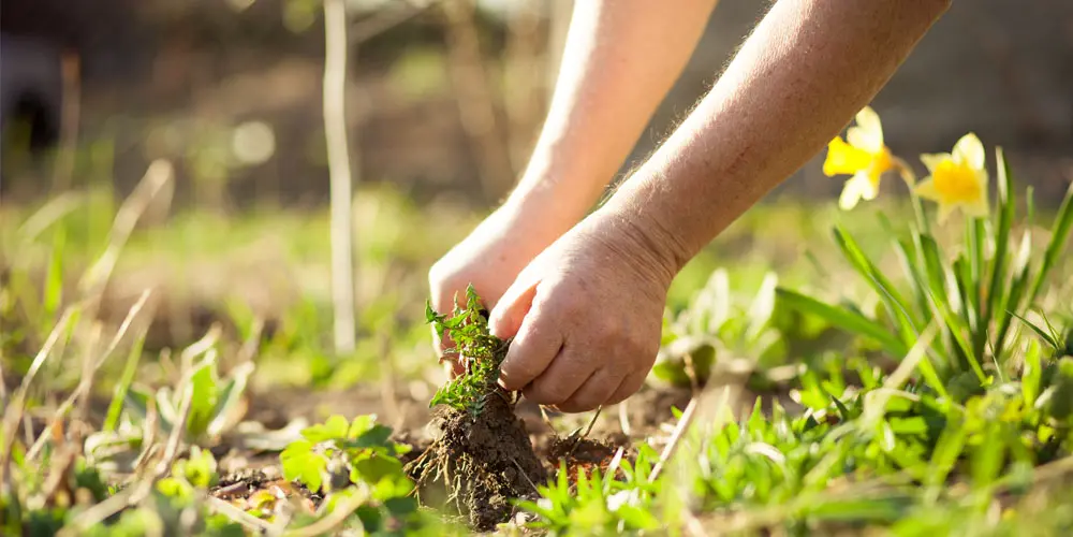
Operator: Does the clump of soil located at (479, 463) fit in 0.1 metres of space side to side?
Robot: yes
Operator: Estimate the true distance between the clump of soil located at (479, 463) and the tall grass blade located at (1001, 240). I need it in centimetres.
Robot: 40.7 centimetres
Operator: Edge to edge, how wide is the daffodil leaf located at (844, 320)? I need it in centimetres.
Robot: 1.4 centimetres
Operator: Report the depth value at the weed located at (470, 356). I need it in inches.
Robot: 35.3 inches
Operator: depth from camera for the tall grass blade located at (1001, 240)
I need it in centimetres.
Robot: 97.3 centimetres
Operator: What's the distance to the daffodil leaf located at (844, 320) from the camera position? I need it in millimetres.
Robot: 1007 millimetres
